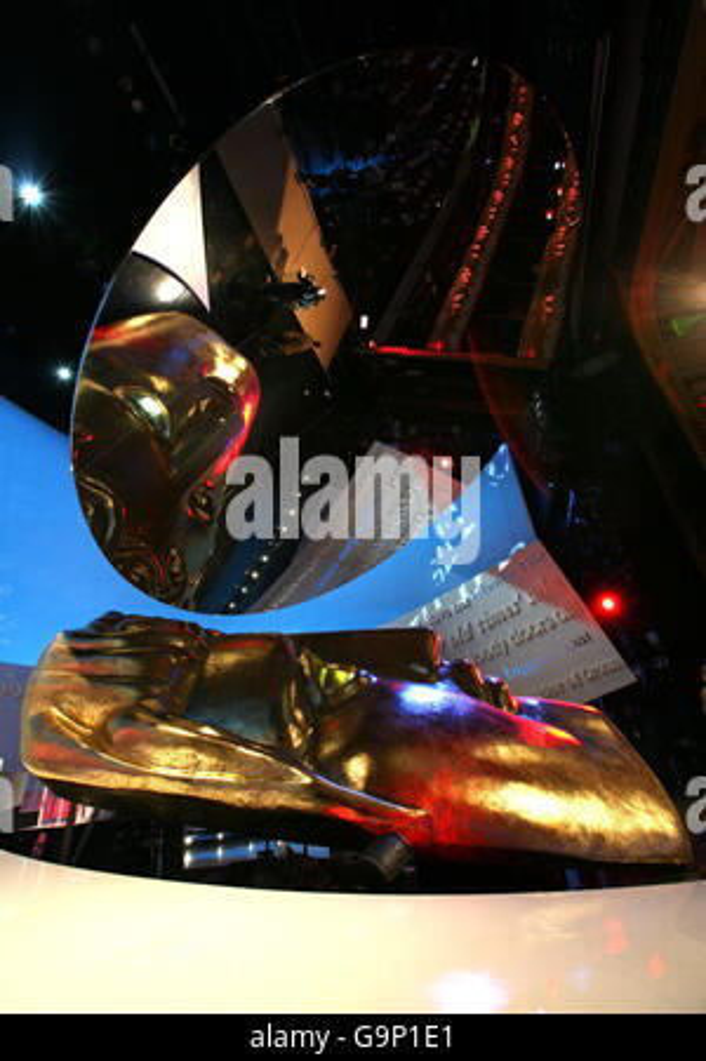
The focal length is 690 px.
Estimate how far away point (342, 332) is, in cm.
360.1
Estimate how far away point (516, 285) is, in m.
4.124
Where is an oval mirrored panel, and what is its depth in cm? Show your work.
Pixel: (328, 332)
Endpoints: (135, 582), (521, 78)
Apparent size = sqrt((521 - 135)^2 + (582 - 78)^2) = 635 px
Actual size: about 327.1 cm
Distance = focal length * actual size / apparent size = 690 * 327.1 / 635 = 355.4 cm
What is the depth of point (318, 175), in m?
3.089
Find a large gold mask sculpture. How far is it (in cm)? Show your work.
Pixel: (335, 742)
Endpoints: (29, 695), (674, 808)
Apparent size = sqrt((674 - 29)^2 + (808 - 695)^2) = 655 px
Actual size: about 278.8 cm
Distance = focal length * actual size / apparent size = 690 * 278.8 / 655 = 293.7 cm
